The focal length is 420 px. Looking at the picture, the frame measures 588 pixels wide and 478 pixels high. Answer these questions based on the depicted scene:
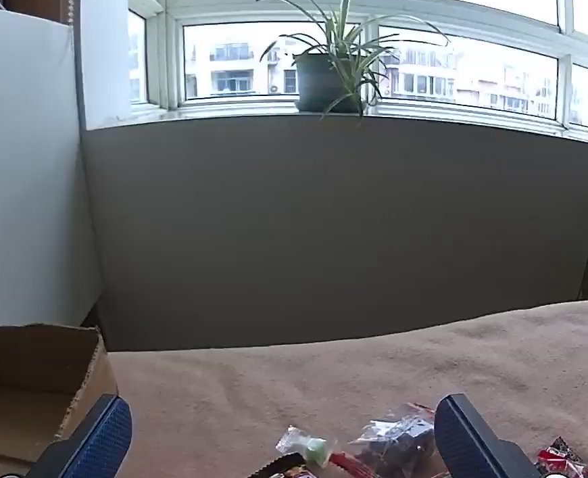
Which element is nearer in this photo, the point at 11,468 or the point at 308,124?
the point at 11,468

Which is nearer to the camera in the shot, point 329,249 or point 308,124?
point 308,124

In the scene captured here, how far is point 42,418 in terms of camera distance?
26.3 centimetres

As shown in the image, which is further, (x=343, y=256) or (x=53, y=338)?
(x=343, y=256)

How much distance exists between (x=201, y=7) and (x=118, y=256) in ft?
3.20

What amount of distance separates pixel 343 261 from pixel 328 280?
0.05 meters

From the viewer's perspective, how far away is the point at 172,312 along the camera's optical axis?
797 millimetres

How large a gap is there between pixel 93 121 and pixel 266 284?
0.46m

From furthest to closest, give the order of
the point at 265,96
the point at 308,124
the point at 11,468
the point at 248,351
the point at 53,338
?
the point at 265,96 > the point at 308,124 > the point at 248,351 > the point at 53,338 > the point at 11,468

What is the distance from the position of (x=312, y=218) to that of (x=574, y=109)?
4.983 feet

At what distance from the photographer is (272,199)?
741 millimetres

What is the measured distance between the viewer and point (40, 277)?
20.66 inches

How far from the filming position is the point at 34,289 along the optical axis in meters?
0.51

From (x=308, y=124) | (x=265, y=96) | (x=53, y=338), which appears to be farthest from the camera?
(x=265, y=96)

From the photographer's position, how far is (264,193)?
736 millimetres

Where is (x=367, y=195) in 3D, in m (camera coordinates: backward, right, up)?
(-0.752, 0.134, 0.080)

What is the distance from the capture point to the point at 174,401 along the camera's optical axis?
0.979 feet

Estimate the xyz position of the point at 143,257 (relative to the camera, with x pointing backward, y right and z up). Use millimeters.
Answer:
(-757, -286, -31)

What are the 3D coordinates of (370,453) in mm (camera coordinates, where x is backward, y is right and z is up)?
(-232, 49, -132)

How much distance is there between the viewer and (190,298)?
31.11 inches

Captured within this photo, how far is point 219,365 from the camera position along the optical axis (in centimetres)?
34.4

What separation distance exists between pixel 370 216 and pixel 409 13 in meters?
1.00

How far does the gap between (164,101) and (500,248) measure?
3.738 feet
